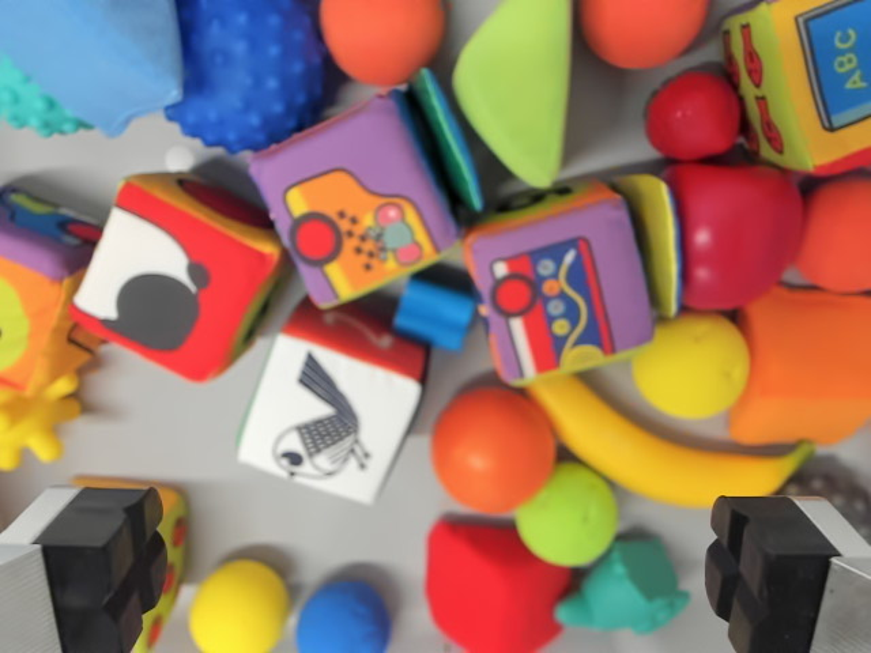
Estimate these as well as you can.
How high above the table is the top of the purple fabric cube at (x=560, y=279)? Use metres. Approx. 0.078 meters.
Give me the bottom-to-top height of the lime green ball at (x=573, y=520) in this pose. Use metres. Approx. 0.056 meters.
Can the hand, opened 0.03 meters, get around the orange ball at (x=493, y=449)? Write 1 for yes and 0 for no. 0
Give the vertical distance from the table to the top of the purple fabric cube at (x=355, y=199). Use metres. Approx. 0.080 meters.
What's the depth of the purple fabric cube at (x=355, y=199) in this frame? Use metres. Approx. 0.317 meters.
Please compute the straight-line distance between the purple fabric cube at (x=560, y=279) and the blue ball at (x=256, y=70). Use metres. Approx. 0.166 meters.
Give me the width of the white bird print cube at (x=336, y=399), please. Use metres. Approx. 0.078 meters.
